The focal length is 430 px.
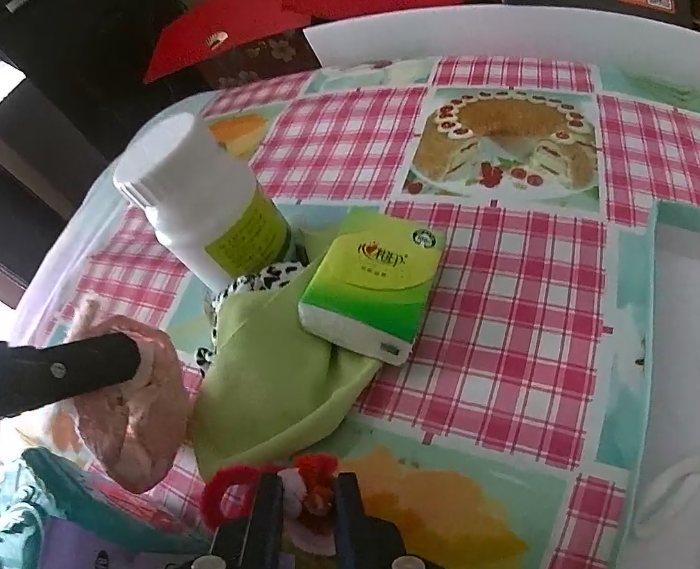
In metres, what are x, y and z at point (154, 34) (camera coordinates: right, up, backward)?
(-0.308, 0.449, -0.586)

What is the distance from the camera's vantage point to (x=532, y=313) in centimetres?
17.5

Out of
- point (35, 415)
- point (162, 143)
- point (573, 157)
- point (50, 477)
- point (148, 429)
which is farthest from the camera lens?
point (35, 415)

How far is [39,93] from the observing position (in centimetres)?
52.0

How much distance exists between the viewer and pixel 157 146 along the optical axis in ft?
0.567

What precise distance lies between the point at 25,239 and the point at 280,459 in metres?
0.665

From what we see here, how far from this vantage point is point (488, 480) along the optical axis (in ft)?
0.459

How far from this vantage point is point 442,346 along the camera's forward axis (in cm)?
18.0

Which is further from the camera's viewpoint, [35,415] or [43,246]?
[43,246]

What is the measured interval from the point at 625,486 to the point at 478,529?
0.059m

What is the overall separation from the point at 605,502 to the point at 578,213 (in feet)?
0.453

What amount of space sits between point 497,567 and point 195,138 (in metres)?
0.207

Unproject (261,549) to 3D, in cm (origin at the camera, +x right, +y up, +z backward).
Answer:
(-1.8, -5.4, -7.4)

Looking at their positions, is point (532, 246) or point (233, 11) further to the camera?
point (233, 11)

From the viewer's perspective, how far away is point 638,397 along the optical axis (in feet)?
0.449

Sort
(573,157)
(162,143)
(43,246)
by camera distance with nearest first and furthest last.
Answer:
(162,143), (573,157), (43,246)

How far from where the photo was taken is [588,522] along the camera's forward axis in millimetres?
117

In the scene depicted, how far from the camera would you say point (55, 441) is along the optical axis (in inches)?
8.80

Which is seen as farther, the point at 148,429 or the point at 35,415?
the point at 35,415

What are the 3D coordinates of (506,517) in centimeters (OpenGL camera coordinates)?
(5.9, -8.0, -13.0)

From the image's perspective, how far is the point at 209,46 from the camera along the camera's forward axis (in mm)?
488

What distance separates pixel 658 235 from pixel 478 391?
11.8 cm

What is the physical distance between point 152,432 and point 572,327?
0.583 ft
